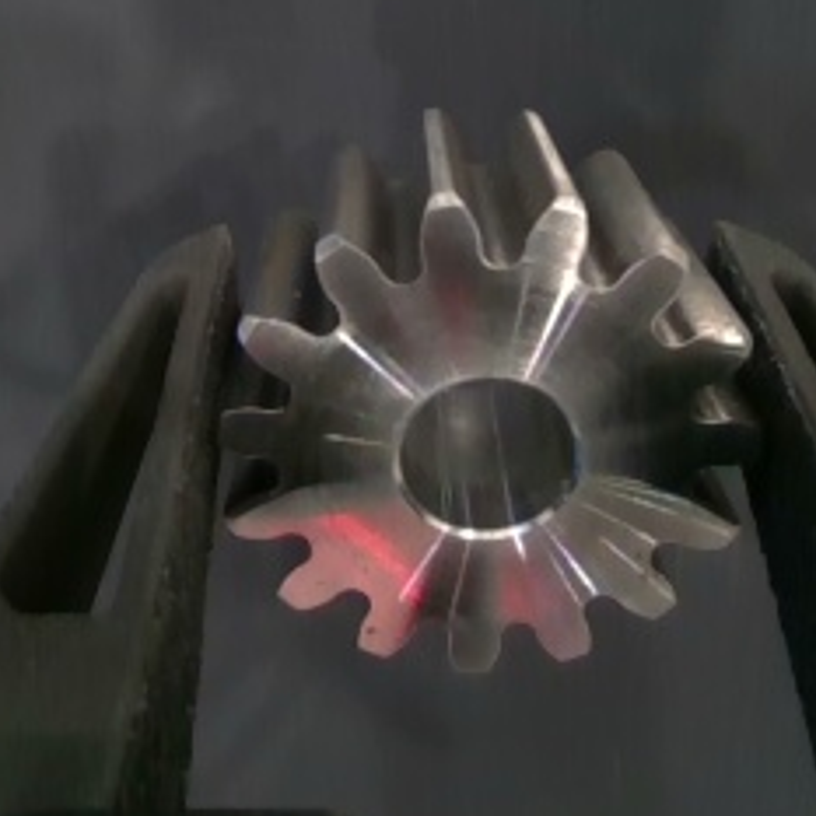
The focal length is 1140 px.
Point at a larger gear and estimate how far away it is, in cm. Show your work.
Pixel: (506, 422)
Edges: (341, 594), (669, 229)
Apparent size = sqrt((669 - 341)^2 + (594 - 229)^2) = 491 px
True size ≈ 4.5 cm
Depth = focal length * true size / apparent size = 1140 * 4.5 / 491 = 10.4 cm
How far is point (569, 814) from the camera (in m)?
0.24
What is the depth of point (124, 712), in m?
0.07
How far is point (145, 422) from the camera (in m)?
0.10
